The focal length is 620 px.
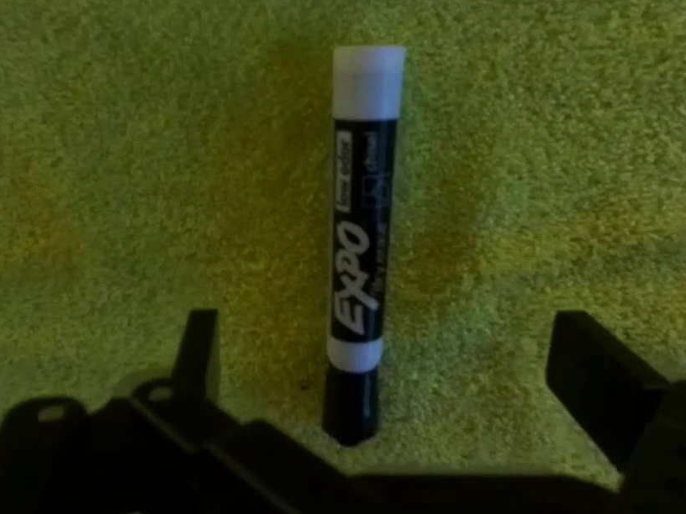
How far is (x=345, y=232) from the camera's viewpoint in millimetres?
173

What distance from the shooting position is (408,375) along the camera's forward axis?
20.9 cm

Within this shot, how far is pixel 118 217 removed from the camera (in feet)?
0.641

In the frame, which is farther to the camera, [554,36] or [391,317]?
[391,317]

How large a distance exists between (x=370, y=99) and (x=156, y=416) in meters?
0.098

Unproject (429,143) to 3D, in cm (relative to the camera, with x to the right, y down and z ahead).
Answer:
(2.4, -3.3, 18.2)

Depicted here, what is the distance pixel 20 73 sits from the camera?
0.181 meters

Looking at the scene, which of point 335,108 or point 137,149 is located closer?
point 335,108

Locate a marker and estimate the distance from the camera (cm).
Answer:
(356, 233), 17.3 cm

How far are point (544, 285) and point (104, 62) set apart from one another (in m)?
0.149

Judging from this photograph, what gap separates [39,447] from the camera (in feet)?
0.307

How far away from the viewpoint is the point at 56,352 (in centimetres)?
21.4

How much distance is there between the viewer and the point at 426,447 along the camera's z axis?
0.218 m

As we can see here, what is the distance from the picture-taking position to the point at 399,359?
0.207m

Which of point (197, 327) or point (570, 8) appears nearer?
point (197, 327)

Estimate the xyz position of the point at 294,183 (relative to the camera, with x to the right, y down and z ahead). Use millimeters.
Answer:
(-15, -23, 189)

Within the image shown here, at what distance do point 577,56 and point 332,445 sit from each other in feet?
0.476
